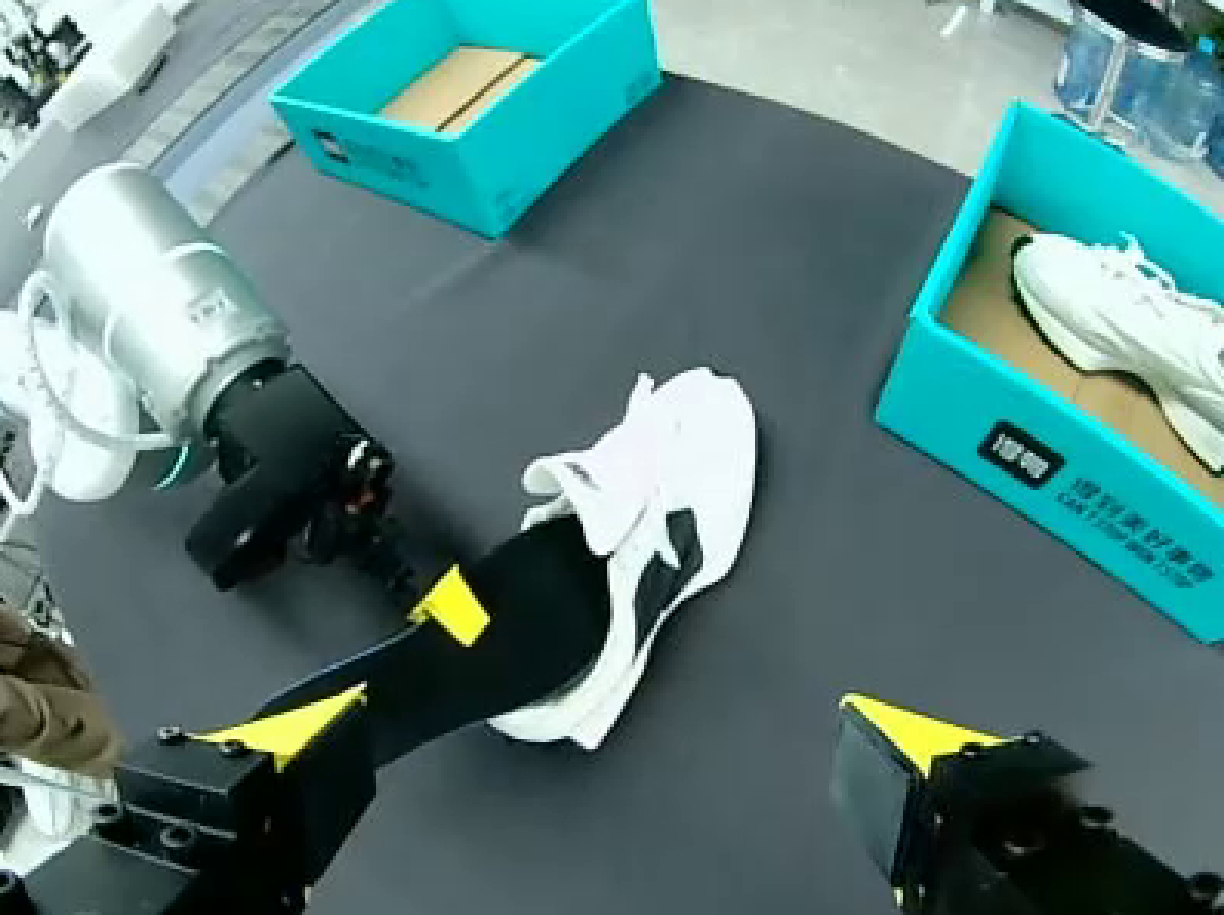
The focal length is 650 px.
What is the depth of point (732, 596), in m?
0.45
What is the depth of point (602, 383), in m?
0.54
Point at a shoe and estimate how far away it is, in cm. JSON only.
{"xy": [658, 497], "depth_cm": 39.6}
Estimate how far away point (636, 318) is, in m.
0.55
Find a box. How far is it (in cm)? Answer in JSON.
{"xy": [581, 35], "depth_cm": 53.3}
